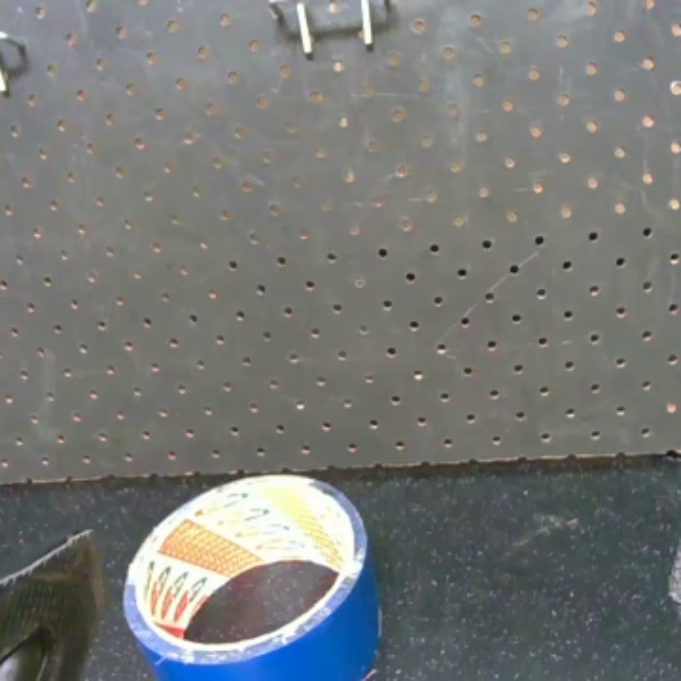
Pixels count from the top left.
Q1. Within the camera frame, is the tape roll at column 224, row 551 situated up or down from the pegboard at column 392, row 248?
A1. Down.

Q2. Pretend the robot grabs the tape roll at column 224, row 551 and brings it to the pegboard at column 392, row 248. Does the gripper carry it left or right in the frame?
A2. Right.

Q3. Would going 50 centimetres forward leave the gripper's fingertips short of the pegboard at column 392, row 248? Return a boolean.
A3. False

